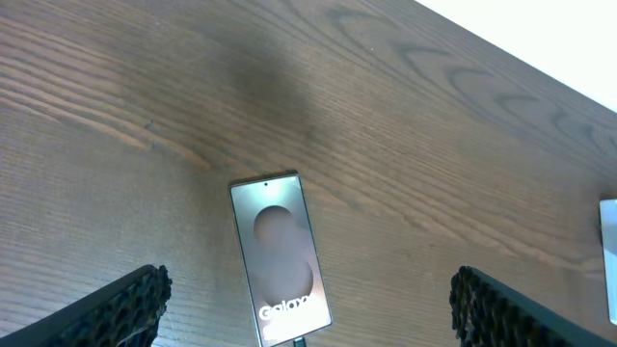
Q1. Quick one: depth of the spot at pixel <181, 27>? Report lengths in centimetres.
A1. Around 34.0 cm.

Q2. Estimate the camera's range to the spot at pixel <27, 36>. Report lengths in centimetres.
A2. 28.6 cm or so.

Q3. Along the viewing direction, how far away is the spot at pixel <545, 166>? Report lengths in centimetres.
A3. That's 52.1 cm.

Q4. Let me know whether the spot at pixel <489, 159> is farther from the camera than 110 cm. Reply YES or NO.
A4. NO

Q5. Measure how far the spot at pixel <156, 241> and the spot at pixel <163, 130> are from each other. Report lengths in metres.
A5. They're about 0.108 m apart.

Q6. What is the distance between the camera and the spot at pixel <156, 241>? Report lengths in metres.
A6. I'd say 0.289 m.

